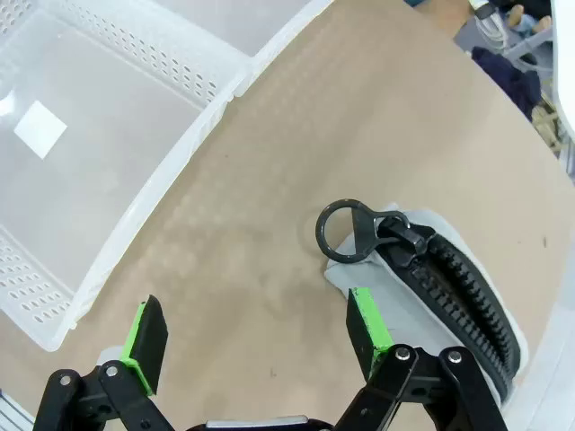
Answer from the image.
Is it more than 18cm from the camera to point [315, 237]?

yes

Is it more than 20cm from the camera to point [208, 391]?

yes

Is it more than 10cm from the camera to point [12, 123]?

yes

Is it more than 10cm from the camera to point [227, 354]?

yes

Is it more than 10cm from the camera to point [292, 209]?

yes

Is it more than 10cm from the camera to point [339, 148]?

yes

